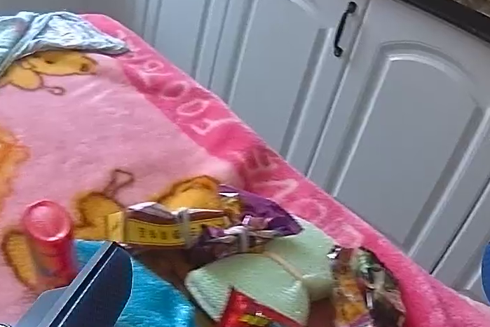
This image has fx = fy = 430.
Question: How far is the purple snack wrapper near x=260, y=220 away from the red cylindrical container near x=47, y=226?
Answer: Estimated: 15.7 centimetres.

